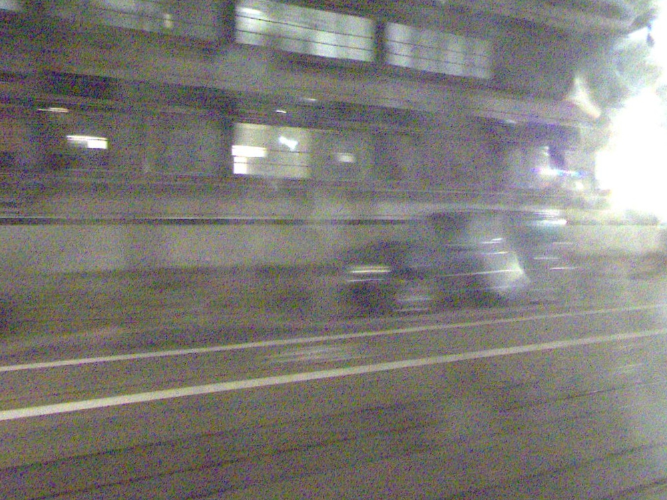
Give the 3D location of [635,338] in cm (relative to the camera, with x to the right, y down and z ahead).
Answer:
(358, 101, 765)

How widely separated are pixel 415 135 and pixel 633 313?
16.2m

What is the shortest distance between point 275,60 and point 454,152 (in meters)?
10.9

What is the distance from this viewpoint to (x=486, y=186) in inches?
1003

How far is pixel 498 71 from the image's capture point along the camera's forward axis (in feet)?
89.3

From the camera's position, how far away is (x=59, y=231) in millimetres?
11774

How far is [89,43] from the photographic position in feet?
65.5

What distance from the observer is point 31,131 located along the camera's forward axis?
776 inches

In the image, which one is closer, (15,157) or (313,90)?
(15,157)

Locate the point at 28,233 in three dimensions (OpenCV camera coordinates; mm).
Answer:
(-5159, -287, 11562)

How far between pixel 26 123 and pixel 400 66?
40.2ft

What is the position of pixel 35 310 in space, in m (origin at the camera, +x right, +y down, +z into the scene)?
(-3.39, 0.64, 7.85)

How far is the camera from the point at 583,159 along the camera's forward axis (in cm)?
2972

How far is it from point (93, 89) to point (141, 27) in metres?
13.0

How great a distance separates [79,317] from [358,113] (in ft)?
58.4

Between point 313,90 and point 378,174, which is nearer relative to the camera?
point 313,90

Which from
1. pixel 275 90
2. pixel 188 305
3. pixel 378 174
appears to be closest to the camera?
pixel 188 305

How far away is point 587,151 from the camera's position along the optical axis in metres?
29.7

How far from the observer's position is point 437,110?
25683 mm

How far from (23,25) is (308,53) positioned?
8442 mm

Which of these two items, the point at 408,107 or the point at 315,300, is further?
the point at 408,107

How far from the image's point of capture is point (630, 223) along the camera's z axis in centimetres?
1850

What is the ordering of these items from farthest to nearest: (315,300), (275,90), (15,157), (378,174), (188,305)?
(378,174), (275,90), (15,157), (315,300), (188,305)
